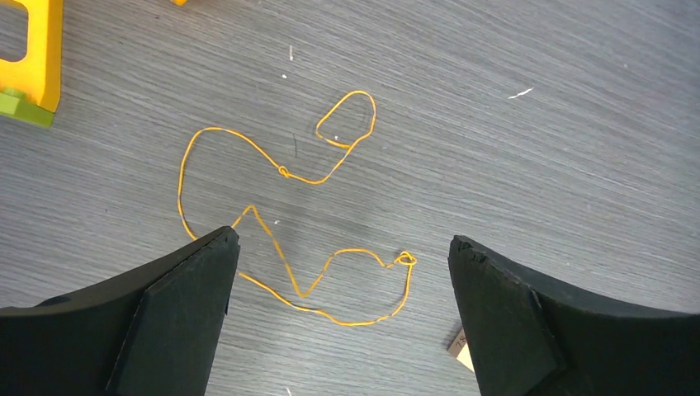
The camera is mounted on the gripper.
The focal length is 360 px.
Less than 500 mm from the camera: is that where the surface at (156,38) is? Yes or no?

yes

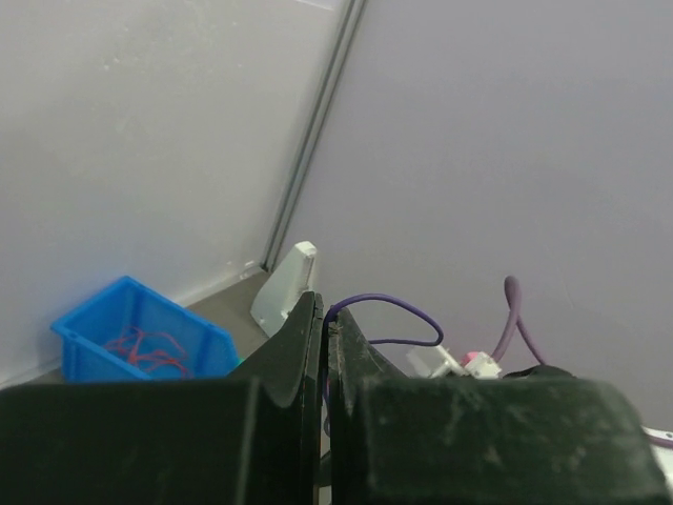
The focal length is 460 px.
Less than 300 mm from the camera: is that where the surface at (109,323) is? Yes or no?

no

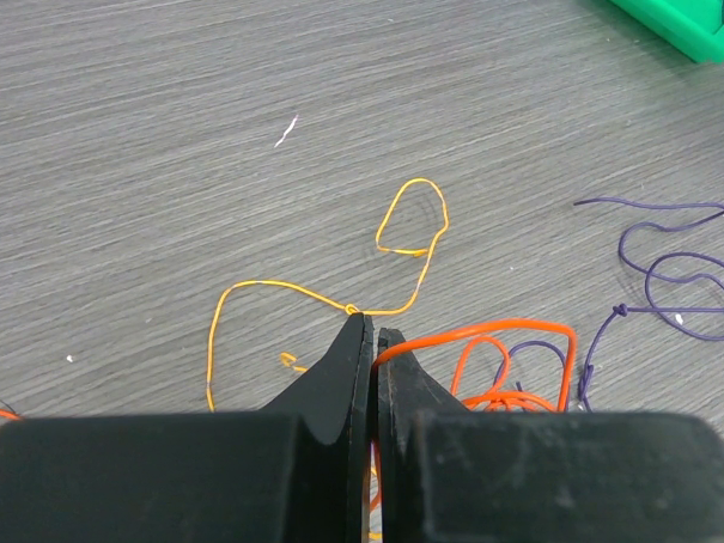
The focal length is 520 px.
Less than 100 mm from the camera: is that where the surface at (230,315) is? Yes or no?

no

